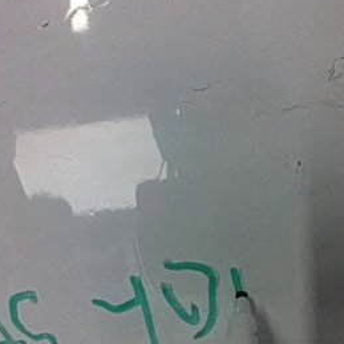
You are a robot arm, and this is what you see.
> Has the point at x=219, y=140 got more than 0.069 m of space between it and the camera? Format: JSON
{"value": true}
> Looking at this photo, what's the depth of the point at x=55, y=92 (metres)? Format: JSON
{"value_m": 0.127}
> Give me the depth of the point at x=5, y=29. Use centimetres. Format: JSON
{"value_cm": 12.5}
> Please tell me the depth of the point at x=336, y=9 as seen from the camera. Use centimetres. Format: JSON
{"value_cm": 11.3}
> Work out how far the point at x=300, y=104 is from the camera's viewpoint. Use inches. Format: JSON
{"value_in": 4.7}
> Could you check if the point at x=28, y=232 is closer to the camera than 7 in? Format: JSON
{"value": true}
